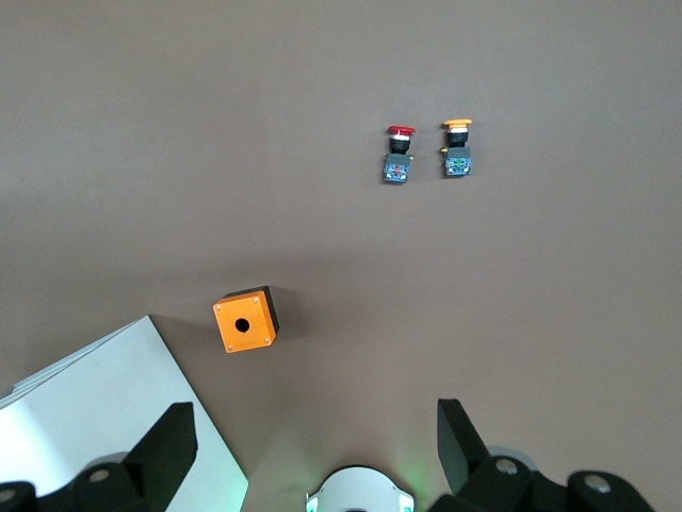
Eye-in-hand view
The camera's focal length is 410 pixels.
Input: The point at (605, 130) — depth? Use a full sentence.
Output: Seen from the camera, the point at (605, 130) lies at a depth of 58.2 centimetres.
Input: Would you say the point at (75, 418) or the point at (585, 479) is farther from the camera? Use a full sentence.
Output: Of the point at (75, 418) and the point at (585, 479), the one farther from the camera is the point at (75, 418).
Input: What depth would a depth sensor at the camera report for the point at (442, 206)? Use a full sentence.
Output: The point at (442, 206) has a depth from the camera of 61.7 centimetres.
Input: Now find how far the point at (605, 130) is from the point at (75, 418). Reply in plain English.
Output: Straight-line distance, the point at (75, 418) to the point at (605, 130): 77.4 centimetres.
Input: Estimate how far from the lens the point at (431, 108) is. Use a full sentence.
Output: Measured from the camera, the point at (431, 108) is 58.9 centimetres away.
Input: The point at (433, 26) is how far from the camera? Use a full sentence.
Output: From the lens, the point at (433, 26) is about 56.6 centimetres away.
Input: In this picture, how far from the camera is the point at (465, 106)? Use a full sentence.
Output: The distance from the camera to the point at (465, 106) is 58.6 centimetres.
